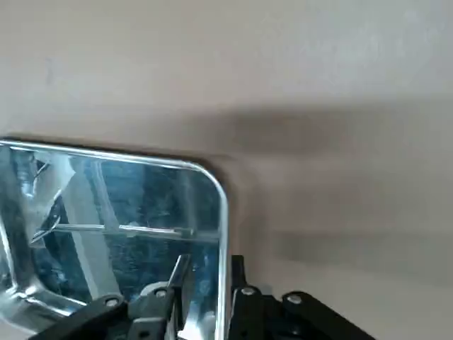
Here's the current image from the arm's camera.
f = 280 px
How far would my fingertips travel in a straight line to get to the shallow square shiny steel tray at pixel <96, 222> (meters)? -> About 0.131 m.
